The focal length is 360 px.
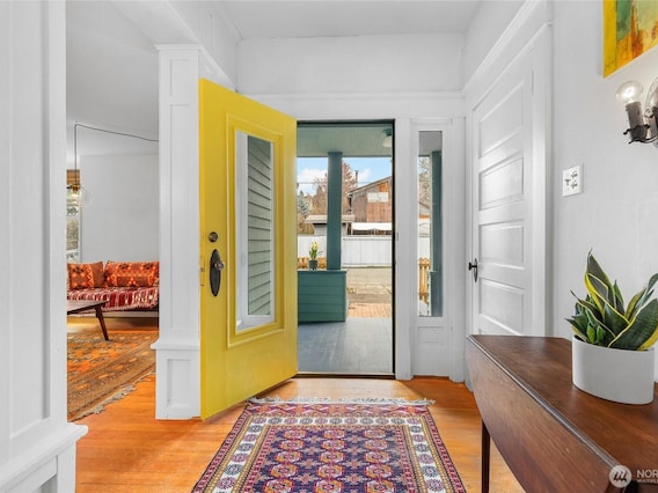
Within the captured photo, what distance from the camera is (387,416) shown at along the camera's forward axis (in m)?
2.18

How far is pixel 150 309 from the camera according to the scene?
493 cm

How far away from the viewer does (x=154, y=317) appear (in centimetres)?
512

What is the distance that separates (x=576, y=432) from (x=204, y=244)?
1.90 meters

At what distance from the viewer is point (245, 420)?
85.5 inches

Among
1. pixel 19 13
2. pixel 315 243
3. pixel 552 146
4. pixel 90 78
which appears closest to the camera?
pixel 19 13

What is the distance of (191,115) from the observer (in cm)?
217

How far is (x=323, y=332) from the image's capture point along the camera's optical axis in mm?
4250

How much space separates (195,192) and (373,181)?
4.27 meters

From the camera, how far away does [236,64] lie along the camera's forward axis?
2802mm

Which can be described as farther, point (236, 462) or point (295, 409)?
point (295, 409)

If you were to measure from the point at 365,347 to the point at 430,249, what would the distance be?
137 cm

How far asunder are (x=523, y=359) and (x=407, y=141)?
200 cm

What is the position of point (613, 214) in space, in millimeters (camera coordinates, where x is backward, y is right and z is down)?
(-1203, 995, -112)

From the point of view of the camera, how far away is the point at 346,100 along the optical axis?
2.75 m

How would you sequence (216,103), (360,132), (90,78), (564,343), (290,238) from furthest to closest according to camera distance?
(360,132) → (90,78) → (290,238) → (216,103) → (564,343)

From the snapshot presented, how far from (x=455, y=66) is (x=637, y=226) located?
2.05 meters

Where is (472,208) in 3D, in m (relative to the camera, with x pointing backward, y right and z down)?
(-2.55, 1.04, -0.27)

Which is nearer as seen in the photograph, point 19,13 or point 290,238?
point 19,13

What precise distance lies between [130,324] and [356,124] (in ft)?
13.5

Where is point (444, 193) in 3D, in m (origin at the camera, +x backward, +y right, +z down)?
(-2.74, 0.90, -0.41)

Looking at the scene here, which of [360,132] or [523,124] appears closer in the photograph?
[523,124]

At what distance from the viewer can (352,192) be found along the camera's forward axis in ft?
20.2
